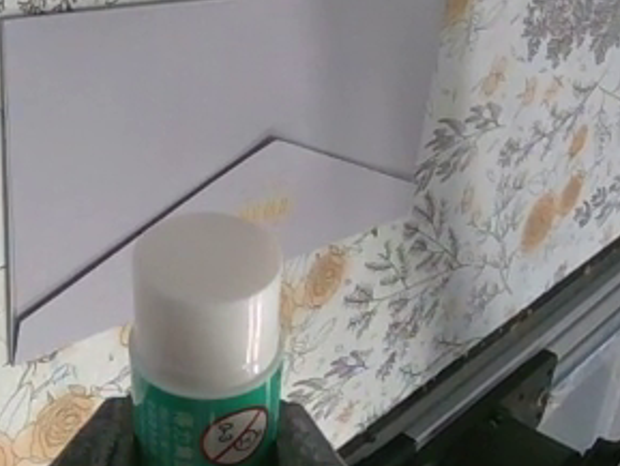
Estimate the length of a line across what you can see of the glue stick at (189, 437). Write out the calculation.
Actual size ~ 1.8 cm
Endpoints: (136, 437), (273, 437)
Apparent size = 273 - 136 = 137 px
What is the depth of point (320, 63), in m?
0.35
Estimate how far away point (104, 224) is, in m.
0.30
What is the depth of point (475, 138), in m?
0.47
